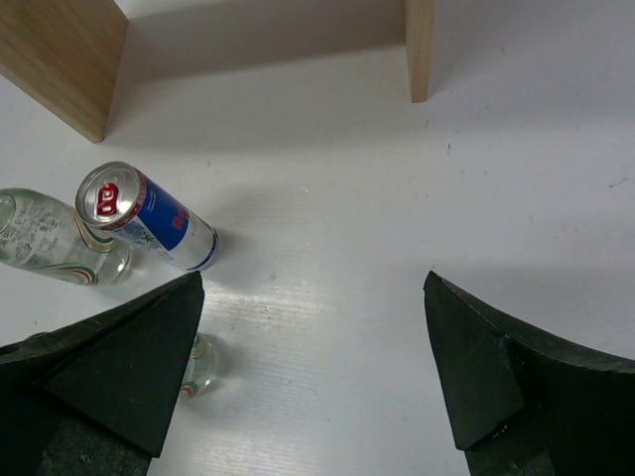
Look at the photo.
- I need to know which is nearer the camera, the point at (604, 46) or the point at (534, 311).
- The point at (534, 311).
- If I drew a straight line from the point at (83, 456) to the point at (251, 353), how long would it be (inches)?
- 11.0 in.
- From the point at (225, 333), how far is the point at (534, 311) (inches)?
- 10.7 in.
- Depth reading at the point at (225, 333) (inches)?
- 14.3 in.
- Which is nearest the camera out of the point at (575, 33) and the point at (83, 456)?
- The point at (83, 456).
- distance from camera to the point at (240, 116) (inches)?
- 17.5 in.
